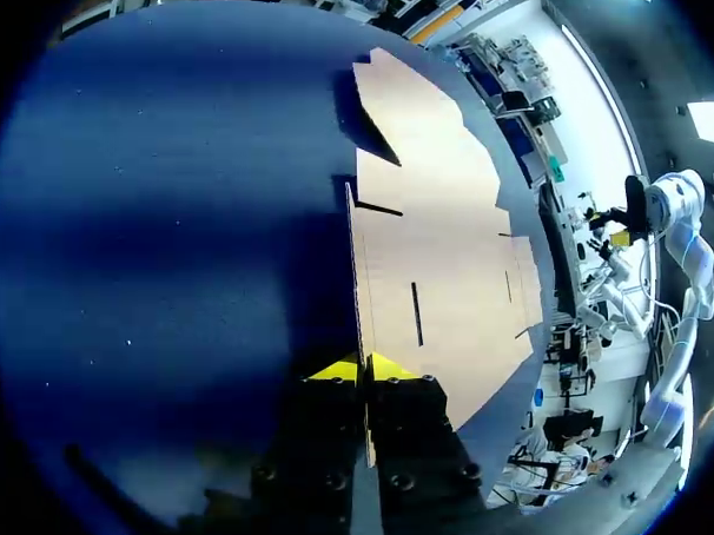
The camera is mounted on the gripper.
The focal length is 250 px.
Prompt: Has the box @ x=441, y=271 got more than 10 cm of space between it and the camera?
Response: Yes.

Prompt: Looking at this photo, what's the depth of the spot at pixel x=343, y=57? No need to be exact.
Response: 18 cm.

Prompt: At what distance from the camera does the spot at pixel x=481, y=190 appear? No need to be exact.
Response: 27 cm.

